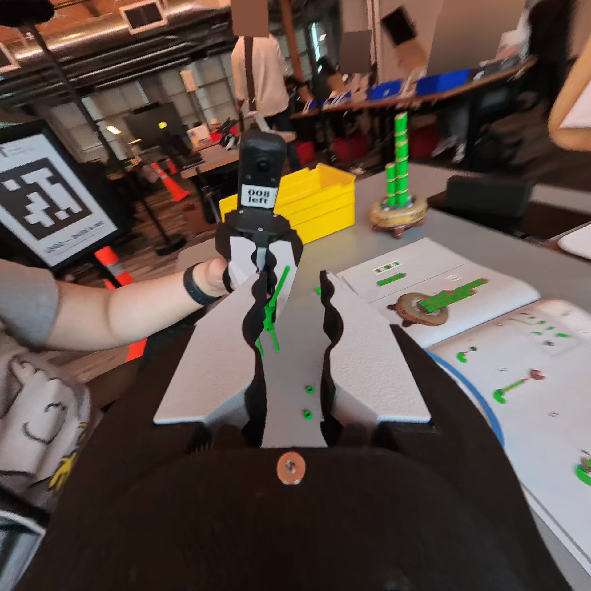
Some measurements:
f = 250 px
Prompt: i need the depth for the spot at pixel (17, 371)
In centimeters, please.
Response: Approximately 27.4 cm.

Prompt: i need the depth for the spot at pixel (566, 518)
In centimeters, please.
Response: Approximately 16.0 cm.

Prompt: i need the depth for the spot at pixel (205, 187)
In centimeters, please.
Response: Approximately 153.8 cm.

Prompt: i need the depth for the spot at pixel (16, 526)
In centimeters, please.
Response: Approximately 20.3 cm.

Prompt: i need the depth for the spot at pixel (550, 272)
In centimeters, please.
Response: Approximately 31.2 cm.

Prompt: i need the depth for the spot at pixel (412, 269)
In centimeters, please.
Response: Approximately 38.7 cm.

